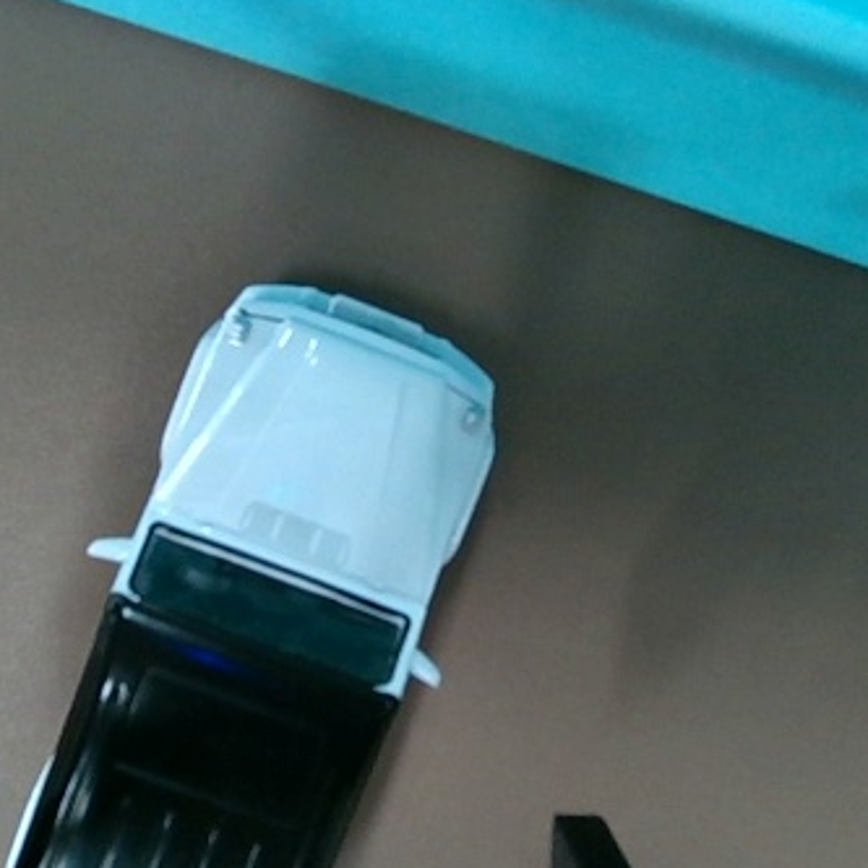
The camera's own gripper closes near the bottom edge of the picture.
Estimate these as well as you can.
Is the white jeep toy at pixel (248, 752) less than 0.3 in away from the gripper tips or not? Answer: No.
